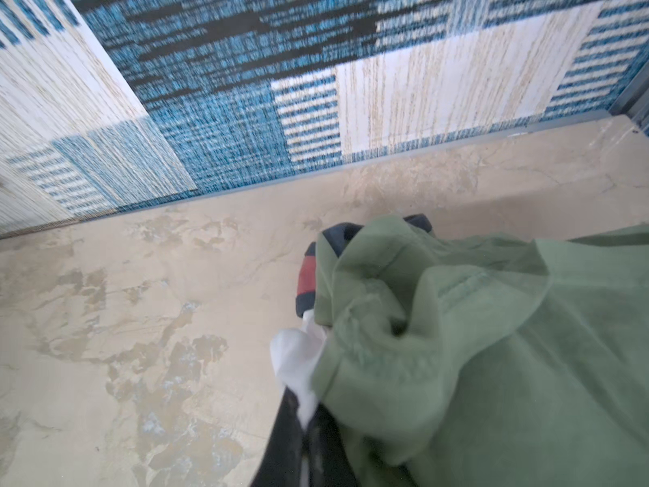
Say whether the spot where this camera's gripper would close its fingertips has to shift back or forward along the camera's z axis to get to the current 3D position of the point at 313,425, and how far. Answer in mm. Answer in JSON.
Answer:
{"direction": "back", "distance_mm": 23}

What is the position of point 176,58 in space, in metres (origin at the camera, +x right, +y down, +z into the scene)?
(-0.144, -0.168, 0.252)

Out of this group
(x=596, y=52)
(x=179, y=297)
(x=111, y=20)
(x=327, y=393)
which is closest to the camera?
(x=327, y=393)

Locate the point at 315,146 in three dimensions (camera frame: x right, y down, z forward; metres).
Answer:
(-0.013, -0.119, 0.359)

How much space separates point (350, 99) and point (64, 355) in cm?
41.2

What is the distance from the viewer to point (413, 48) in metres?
0.281

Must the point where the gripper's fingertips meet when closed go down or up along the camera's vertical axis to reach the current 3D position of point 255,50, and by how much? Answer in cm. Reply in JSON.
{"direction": "up", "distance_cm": 22.4}

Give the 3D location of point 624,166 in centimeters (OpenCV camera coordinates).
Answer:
(31.1, -7.6, 31.1)

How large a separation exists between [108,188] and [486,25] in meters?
0.481

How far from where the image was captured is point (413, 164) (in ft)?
1.124

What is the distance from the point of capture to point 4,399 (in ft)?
0.858

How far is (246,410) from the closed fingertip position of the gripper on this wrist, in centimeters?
17.7

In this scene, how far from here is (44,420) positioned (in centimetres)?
24.8

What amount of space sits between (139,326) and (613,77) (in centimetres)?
59.7

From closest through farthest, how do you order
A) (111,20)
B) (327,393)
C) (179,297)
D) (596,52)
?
(327,393), (111,20), (179,297), (596,52)

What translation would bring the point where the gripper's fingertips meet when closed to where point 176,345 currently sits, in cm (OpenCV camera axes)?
(-14.3, 4.8, 17.5)

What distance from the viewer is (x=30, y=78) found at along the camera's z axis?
0.242 meters

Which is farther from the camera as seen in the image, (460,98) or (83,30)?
(460,98)

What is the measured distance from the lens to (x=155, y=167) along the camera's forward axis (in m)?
0.345

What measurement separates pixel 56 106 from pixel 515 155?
509 mm

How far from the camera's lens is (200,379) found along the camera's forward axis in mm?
252

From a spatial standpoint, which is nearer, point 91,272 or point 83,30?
point 83,30

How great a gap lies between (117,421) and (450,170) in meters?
0.422

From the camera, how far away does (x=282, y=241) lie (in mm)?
313

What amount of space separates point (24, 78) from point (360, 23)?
32.8cm

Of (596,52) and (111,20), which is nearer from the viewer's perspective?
(111,20)

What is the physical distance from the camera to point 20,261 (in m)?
0.346
